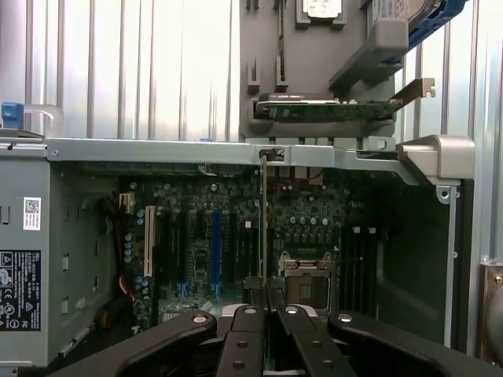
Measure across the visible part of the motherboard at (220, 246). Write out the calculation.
True span ≈ 27.7 cm
Endpoints: (123, 254), (344, 237)
Span in the image = √((344 − 123)² + (254 − 237)²) = 222 px
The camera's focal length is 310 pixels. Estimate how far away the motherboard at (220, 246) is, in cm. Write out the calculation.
Distance = focal length × true span / span in the image = 310 × 27.7 / 222 = 38.7 cm
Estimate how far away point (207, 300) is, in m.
0.392
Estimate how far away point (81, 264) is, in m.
0.294
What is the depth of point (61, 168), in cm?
25.4
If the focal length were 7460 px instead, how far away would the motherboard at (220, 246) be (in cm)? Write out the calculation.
Distance = focal length × true span / span in the image = 7460 × 27.7 / 222 = 930.8 cm
